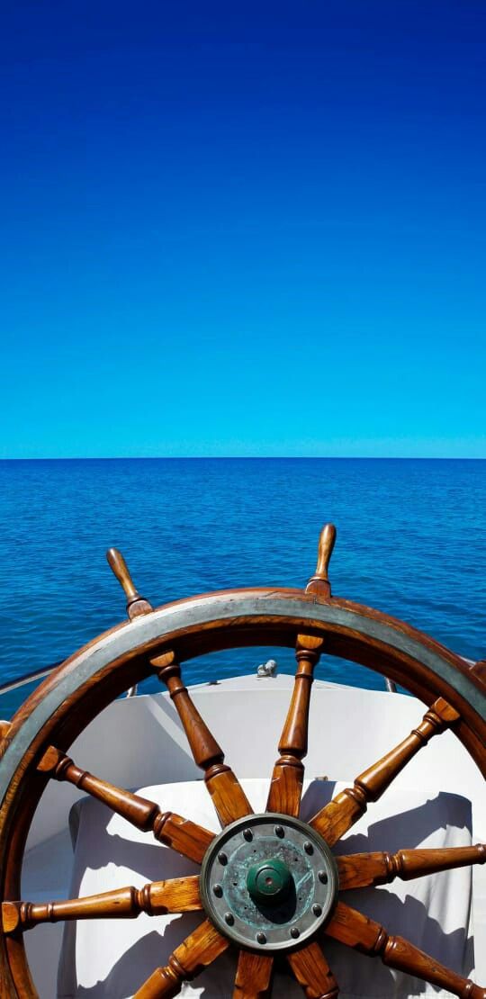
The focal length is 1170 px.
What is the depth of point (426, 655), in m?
1.707
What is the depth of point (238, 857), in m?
1.640
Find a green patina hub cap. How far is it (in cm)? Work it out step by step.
Location: (268, 882)
Opposite edges: (227, 825), (309, 937)
Apparent size = √((309 − 227)² + (937 − 825)²) = 139 px
Real size ≈ 19.3 cm
Depth = focal length × real size ÷ apparent size = 1170 × 19.3 ÷ 139 = 162.5 cm
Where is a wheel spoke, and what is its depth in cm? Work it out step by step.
Location: (203, 746)
Opposite edges: (161, 656), (237, 816)
Apparent size = √((237 − 161)² + (816 − 656)²) = 177 px
Real size ≈ 26.1 cm
Depth = focal length × real size ÷ apparent size = 1170 × 26.1 ÷ 177 = 172.5 cm
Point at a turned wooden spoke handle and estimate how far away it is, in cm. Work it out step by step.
Location: (323, 562)
Opposite edges: (318, 596), (330, 524)
Apparent size = √((330 − 318)² + (596 − 524)²) = 73 px
Real size ≈ 11.6 cm
Depth = focal length × real size ÷ apparent size = 1170 × 11.6 ÷ 73 = 185.9 cm
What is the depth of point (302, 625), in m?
1.727
